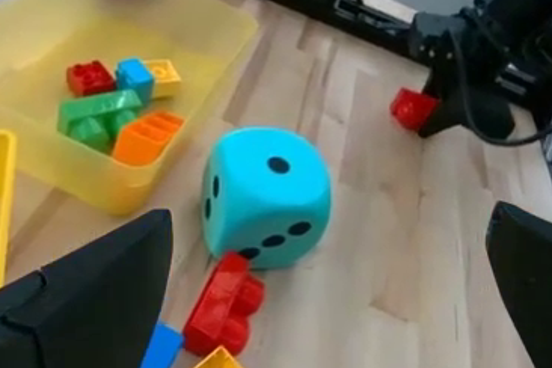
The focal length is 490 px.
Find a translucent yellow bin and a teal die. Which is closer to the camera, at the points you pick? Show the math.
Translucent yellow bin: at (106, 14), depth ≈ 53.8 cm
Teal die: at (267, 192), depth ≈ 33.0 cm
Comparison: 33.0 < 53.8
Answer: teal die
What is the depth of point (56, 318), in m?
0.063
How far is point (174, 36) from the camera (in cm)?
54.7
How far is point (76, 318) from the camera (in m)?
0.068
